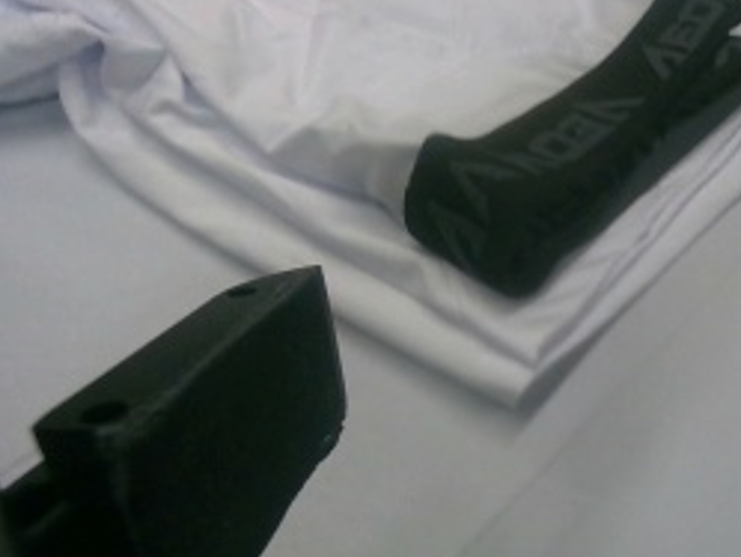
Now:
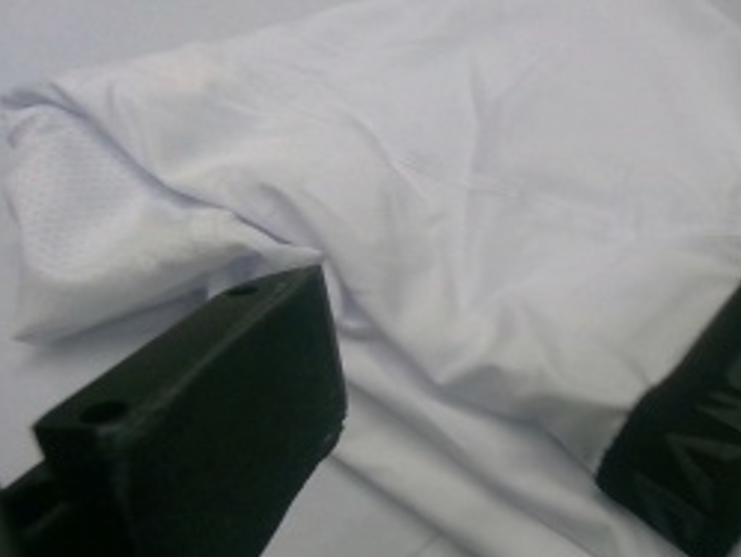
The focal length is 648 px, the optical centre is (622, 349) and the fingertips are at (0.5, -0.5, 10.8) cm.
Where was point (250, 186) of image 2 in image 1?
out of view
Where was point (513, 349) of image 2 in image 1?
[333, 118]
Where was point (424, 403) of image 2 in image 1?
[261, 175]
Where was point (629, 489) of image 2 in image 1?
[427, 221]
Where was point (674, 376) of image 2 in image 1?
[476, 139]
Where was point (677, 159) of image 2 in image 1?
out of view
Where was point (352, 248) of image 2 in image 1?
[194, 47]
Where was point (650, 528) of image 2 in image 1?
[454, 265]
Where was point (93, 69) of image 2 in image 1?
out of view
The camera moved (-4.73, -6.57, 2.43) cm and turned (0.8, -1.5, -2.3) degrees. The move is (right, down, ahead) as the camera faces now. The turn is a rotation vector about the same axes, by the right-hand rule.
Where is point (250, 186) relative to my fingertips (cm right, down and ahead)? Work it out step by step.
Match in image 1: out of view, so can't triangulate
Depth ≈ 17.3 cm
Right of the camera = (x - centre x) * depth / focal length = (250 - 622) * 17.3 / 648 = -9.9 cm
Down from the camera = (y - centre y) * depth / focal length = (186 - 349) * 17.3 / 648 = -4.4 cm
From the fingertips = (right, down, depth) - fingertips = (-9.9, -4.4, 17.3) - (0.5, -0.5, 10.8) = (-10.4, -3.9, 6.5) cm
Between the fingers? no
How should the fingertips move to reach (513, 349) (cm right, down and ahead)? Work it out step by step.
Match in image 1: (333, 118)
Lens distortion: small
With the camera's turn undone = (333, 118) rotated by (-0.8, 1.5, 2.3) degrees = (364, 120)
Disparity in y = 120 - 349 = -229 px
Pixels from centre = 120 - 349 = -229 px
Depth = (focal length * move down - pixels from centre * move ahead) / disparity = (648 * (-6.57) - (-229) * 2.43) / (-229) = (-4257.36 - (-556.47)) / (-229) = -3700.89 / (-229) = 16.2 cm
Right of the camera = (x - centre x) * depth / focal length = (513 - 622) * 16.2 / 648 = -2.7 cm
Down from the camera = (y - centre y) * depth / focal length = (349 - 349) * 16.2 / 648 = 0.0 cm
From the fingertips = (right, down, depth) - fingertips = (-2.7, 0.0, 16.2) - (0.5, -0.5, 10.8) = (-3.2, 0.5, 5.4) cm
Between the fingers? no
